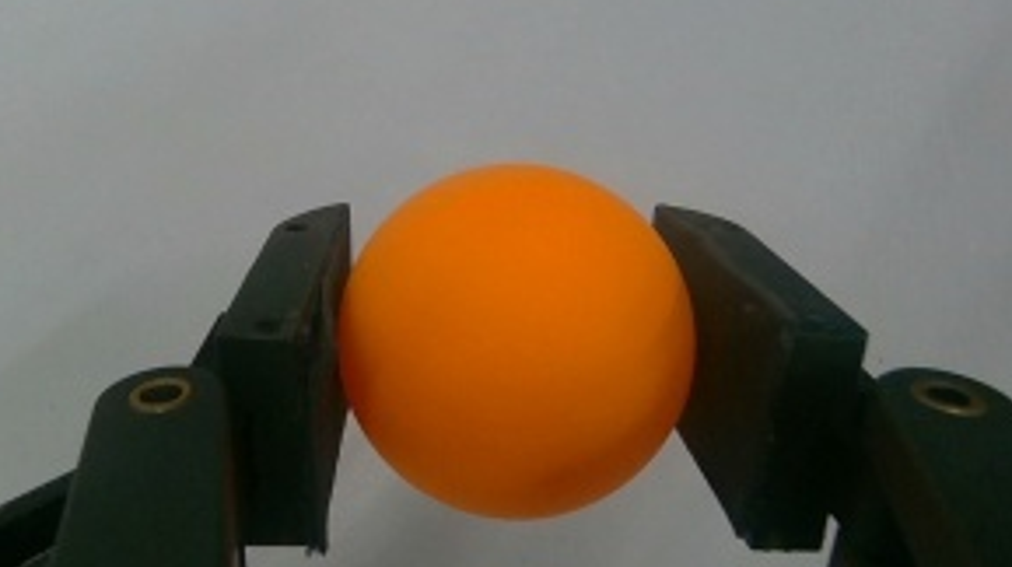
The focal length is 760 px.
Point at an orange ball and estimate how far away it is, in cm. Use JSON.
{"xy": [520, 337], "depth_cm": 7.6}
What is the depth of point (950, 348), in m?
0.174
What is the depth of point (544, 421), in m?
0.077
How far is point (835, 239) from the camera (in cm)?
18.6
